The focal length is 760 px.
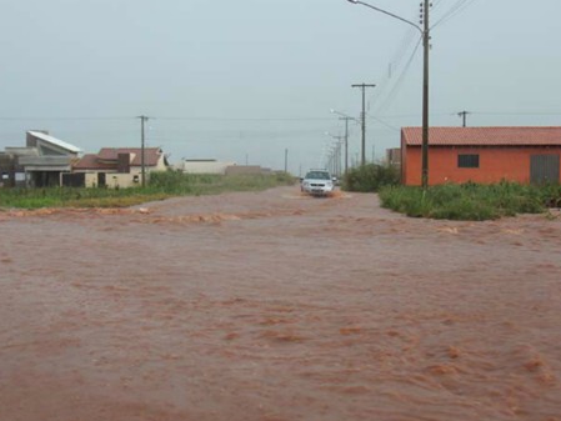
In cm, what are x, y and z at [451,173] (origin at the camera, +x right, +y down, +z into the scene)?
(996, -218, 4409)

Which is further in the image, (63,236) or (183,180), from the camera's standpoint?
(183,180)

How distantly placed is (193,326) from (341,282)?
11.6 ft

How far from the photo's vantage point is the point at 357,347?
7.13m

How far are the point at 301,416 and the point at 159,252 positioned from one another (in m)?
10.9

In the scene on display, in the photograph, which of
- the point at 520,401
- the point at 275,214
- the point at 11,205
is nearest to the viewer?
the point at 520,401

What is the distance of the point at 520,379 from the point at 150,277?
7337 millimetres

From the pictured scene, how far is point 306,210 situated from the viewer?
3139 cm

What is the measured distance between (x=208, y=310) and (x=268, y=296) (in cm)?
117

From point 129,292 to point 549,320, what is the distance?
5.61 meters

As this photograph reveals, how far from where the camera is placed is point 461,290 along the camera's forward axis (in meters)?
10.4

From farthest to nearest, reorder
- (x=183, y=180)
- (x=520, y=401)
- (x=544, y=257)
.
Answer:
(x=183, y=180) > (x=544, y=257) > (x=520, y=401)

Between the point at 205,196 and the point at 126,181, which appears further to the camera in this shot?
the point at 126,181

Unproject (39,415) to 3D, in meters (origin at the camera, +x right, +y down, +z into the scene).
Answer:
(-1.70, 1.45, 5.38)

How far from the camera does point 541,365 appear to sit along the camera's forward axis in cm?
632

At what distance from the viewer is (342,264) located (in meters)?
13.6

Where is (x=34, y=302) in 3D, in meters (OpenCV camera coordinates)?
(-3.19, 1.20, 9.92)

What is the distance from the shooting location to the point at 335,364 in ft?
21.5

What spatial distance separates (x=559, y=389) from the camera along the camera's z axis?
5692 millimetres

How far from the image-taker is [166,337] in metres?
7.75

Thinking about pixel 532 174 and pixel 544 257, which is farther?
pixel 532 174

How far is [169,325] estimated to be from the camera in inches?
330

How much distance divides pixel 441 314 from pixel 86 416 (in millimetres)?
4706
